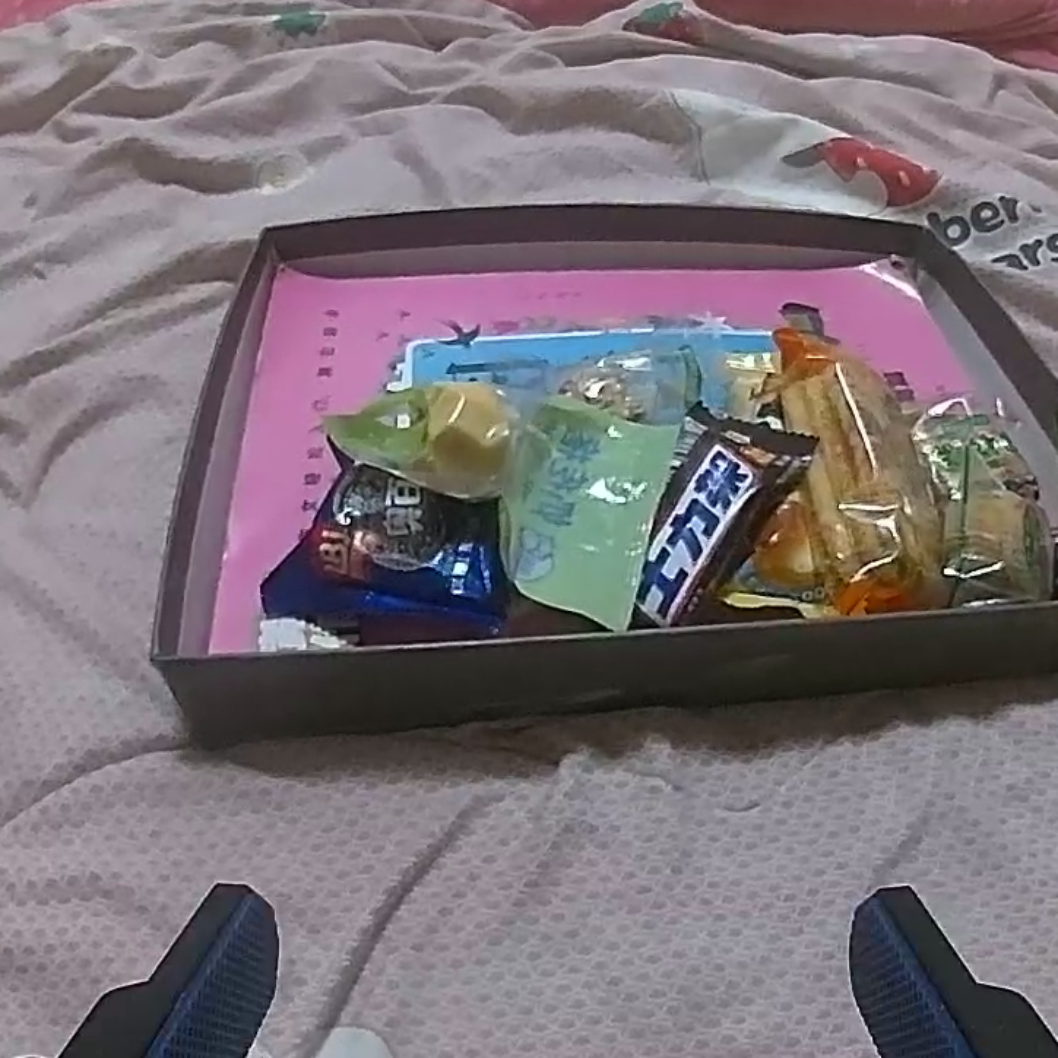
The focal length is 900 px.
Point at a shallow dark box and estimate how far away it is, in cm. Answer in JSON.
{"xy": [358, 690], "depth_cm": 22.0}
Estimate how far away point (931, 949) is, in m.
0.097
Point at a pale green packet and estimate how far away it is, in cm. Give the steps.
Location: (586, 472)
Opposite edges: (503, 490), (651, 529)
Size in pixels = sqrt((651 - 503)^2 + (529 - 490)^2) = 153 px
True size ≈ 4.1 cm
Distance from the camera = focal length * true size / size in pixels = 900 * 4.1 / 153 = 24.1 cm
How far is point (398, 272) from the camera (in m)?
0.355
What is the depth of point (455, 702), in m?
0.228
